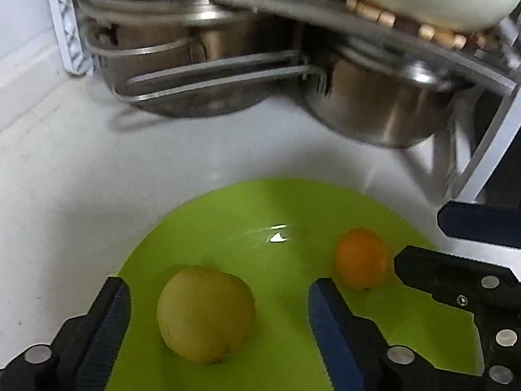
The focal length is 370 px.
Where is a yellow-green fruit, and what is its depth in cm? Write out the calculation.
Location: (205, 308)
Endpoints: (158, 304), (252, 329)
Size in the image = √((252 - 158)² + (329 - 304)²) = 97 px
Real size ≈ 4.6 cm
Distance = focal length · real size / size in the image = 370 · 4.6 / 97 = 17.5 cm
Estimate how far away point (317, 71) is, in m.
0.27
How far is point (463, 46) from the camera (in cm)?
18.1
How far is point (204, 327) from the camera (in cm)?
15.7
